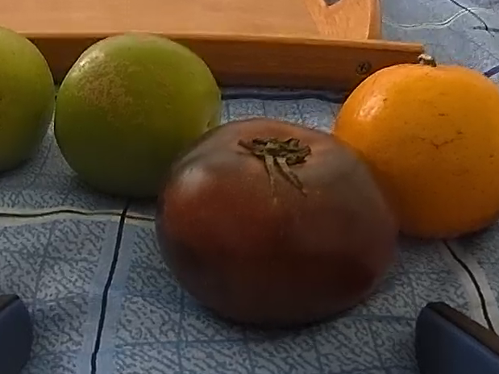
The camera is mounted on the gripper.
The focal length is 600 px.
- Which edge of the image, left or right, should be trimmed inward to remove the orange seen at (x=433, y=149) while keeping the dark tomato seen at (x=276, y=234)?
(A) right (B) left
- A
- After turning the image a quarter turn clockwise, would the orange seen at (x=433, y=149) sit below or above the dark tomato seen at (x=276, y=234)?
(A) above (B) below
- B
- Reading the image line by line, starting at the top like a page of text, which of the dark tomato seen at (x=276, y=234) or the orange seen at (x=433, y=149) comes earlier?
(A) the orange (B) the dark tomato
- A
